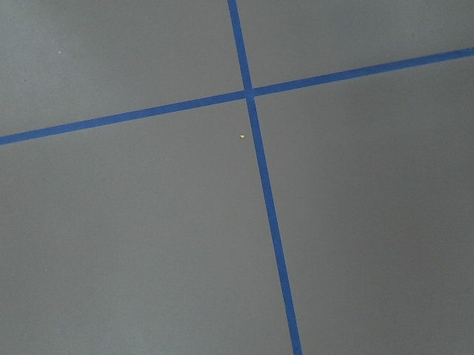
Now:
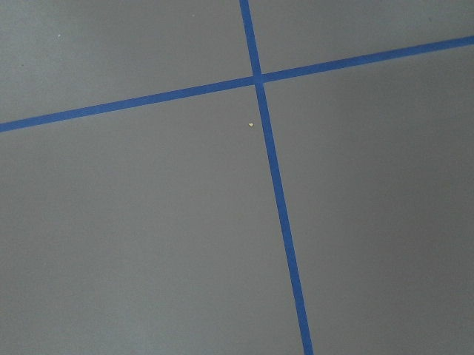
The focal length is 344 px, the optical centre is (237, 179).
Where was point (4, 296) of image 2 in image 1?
[8, 301]
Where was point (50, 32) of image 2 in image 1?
[51, 49]
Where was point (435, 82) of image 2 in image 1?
[417, 95]
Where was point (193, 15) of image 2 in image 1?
[187, 32]
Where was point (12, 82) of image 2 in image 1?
[15, 96]
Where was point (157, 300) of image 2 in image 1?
[153, 304]
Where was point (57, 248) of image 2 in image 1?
[58, 254]
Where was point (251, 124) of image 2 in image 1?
[242, 136]
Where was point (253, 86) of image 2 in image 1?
[244, 99]
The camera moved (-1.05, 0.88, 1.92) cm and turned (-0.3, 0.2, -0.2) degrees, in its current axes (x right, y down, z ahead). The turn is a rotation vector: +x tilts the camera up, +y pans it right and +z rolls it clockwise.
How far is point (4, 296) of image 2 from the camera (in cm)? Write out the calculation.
In image 1: (8, 301)
Lens distortion: small
With the camera's turn undone = (8, 301) rotated by (0.3, -0.2, 0.2) degrees = (6, 298)
Parallax in x = 6 - 4 = 2 px, too small to triangulate
Depth ≈ 39.4 cm
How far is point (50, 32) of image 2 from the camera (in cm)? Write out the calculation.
In image 1: (51, 49)
Lens distortion: small
With the camera's turn undone = (51, 49) rotated by (0.3, -0.2, 0.2) degrees = (50, 46)
Parallax in y = 46 - 32 = 14 px
Pixels from centre = 46 - 179 = -133 px
Depth = (focal length * move down - pixels from centre * move ahead) / parallax = (344 * 0.88 - (-133) * 1.92) / 14 = (302.72 - (-255.36)) / 14 = 558.08 / 14 = 39.9 cm
